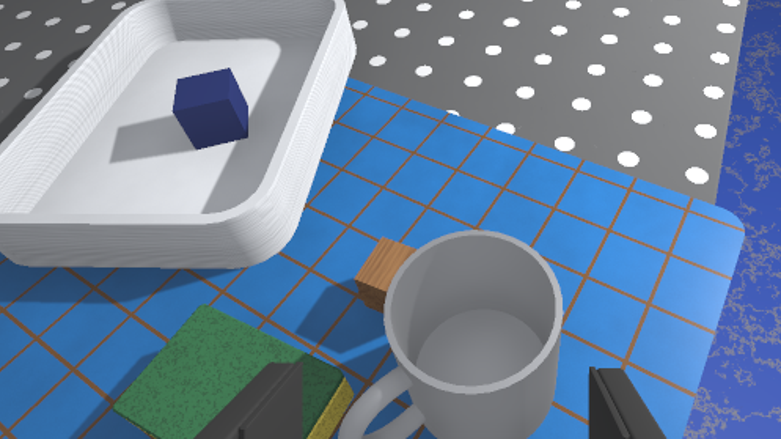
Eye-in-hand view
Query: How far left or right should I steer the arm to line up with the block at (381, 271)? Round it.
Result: left by 0.05 meters
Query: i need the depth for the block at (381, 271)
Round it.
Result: 0.31 meters
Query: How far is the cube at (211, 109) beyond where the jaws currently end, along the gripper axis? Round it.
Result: 0.26 meters
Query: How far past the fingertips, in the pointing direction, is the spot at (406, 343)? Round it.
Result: 0.13 meters
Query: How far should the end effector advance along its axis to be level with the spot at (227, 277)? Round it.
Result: 0.20 meters
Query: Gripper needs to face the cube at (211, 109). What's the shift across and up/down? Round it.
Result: left by 0.19 meters; up by 0.09 meters
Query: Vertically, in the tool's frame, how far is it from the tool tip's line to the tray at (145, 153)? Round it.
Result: up by 0.06 meters
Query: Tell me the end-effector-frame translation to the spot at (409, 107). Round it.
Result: left by 0.05 meters; up by 0.10 meters; forward by 0.31 meters
